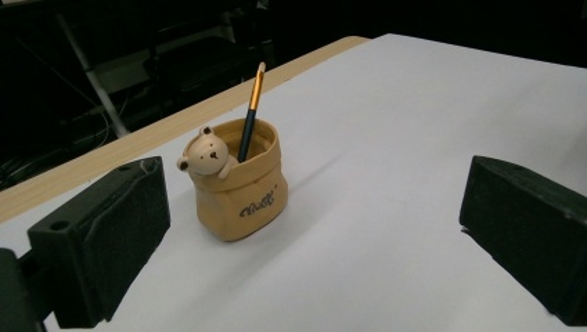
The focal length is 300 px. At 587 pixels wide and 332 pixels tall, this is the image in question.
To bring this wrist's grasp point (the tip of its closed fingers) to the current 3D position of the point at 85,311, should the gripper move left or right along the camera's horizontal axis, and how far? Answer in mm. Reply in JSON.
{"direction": "left", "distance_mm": 53}

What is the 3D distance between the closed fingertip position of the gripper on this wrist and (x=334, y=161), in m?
0.222

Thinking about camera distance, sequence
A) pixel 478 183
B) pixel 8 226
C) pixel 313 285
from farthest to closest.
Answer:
1. pixel 8 226
2. pixel 313 285
3. pixel 478 183

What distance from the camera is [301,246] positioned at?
25.2 cm

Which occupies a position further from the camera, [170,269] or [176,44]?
[176,44]

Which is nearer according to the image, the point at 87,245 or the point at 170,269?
the point at 87,245

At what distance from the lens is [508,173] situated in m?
0.079

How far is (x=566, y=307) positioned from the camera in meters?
0.063

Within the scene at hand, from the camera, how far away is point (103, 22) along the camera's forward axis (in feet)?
4.375

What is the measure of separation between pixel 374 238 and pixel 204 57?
46.92 inches

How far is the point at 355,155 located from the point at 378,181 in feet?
0.154

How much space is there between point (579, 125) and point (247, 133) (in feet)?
1.228

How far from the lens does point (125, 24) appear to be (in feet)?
4.618

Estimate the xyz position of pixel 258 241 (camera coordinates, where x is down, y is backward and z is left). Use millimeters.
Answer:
(65, -260, 31)

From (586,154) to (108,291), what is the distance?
415 mm

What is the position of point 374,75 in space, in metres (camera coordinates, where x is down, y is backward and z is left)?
(-0.146, -0.480, -0.129)

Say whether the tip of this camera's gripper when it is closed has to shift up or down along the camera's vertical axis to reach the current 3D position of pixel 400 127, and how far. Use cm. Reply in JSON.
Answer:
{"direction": "up", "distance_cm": 4.9}

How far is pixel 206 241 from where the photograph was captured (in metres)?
0.266

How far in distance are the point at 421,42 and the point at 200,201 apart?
1.727 ft

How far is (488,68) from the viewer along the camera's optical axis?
1.519ft

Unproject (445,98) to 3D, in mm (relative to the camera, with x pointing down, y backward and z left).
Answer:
(-92, -408, -207)

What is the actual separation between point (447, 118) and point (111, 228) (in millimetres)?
391

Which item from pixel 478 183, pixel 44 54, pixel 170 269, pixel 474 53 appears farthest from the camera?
pixel 44 54

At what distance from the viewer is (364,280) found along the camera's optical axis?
0.738ft

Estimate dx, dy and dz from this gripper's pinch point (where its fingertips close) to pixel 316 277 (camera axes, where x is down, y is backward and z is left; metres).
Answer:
(0.083, -0.119, -0.008)

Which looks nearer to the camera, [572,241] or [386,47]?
[572,241]

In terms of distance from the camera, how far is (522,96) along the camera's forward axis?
0.396 metres
